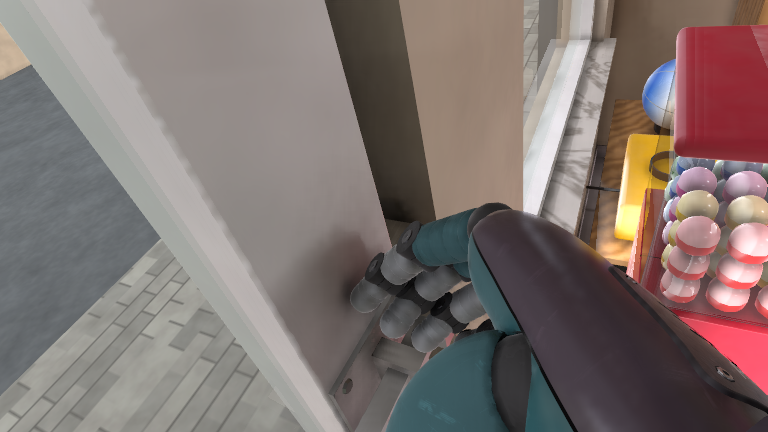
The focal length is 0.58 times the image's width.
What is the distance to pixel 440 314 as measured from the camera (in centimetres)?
20.5

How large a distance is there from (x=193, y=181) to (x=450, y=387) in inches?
3.46

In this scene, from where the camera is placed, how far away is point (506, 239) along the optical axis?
4.66 inches

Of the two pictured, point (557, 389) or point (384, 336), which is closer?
point (557, 389)

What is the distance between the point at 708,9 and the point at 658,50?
0.720 ft

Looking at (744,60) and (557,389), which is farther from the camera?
(744,60)

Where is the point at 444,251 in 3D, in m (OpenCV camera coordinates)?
(0.021, 0.012, 0.159)

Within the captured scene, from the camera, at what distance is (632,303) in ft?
0.302

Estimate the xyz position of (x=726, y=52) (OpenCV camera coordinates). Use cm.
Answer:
(40.0, -19.1, 53.0)

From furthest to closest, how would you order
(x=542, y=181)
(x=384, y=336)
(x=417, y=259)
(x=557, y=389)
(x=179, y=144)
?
(x=542, y=181) > (x=384, y=336) > (x=417, y=259) > (x=179, y=144) > (x=557, y=389)

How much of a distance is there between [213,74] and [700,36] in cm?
65.4

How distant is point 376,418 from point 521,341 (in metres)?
0.147

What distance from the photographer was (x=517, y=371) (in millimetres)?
90

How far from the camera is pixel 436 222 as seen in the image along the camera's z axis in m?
0.168

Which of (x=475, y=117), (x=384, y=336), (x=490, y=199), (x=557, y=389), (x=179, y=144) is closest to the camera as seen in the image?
(x=557, y=389)

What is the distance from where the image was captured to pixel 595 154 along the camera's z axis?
7.649ft

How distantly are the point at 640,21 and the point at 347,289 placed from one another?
221.1 centimetres

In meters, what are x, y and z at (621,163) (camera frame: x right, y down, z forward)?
(0.668, -0.148, 1.279)

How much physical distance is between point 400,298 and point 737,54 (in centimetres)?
55.5

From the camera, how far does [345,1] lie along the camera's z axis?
0.690 ft

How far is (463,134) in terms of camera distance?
0.311 metres

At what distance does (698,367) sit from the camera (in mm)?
76

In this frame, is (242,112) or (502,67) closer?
(242,112)
